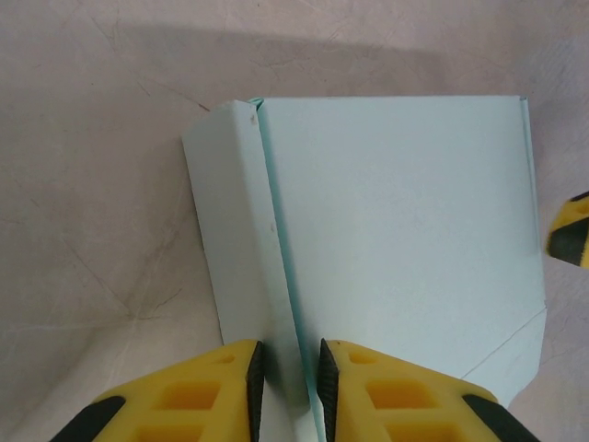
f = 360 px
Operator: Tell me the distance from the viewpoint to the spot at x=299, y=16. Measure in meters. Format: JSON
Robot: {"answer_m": 0.143}
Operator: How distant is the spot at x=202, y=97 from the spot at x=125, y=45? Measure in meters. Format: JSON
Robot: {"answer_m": 0.026}
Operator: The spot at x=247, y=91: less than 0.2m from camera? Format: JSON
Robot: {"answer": true}
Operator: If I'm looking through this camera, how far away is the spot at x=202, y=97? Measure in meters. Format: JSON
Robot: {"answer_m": 0.119}
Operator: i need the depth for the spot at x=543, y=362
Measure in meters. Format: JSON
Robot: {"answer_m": 0.280}
